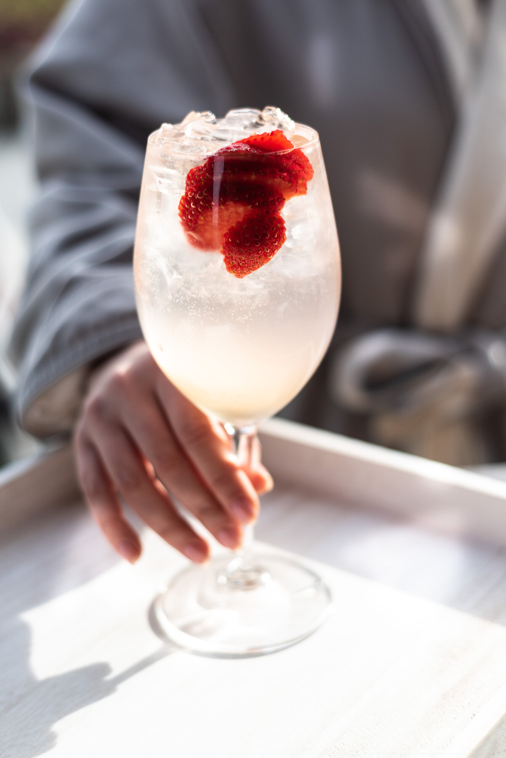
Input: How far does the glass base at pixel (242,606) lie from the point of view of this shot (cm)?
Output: The camera is 47.0 centimeters from the glass base at pixel (242,606).
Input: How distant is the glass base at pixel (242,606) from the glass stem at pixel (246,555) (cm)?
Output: Estimated: 2.4 centimeters.
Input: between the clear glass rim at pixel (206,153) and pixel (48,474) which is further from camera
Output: Pixel (48,474), by depth.
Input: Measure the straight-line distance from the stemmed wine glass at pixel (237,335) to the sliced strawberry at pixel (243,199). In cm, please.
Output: ~5.5 centimeters
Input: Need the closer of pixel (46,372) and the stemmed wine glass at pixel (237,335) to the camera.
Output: The closer one is the stemmed wine glass at pixel (237,335).
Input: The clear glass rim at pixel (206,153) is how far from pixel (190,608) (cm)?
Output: About 19.0 centimeters, straight-line.
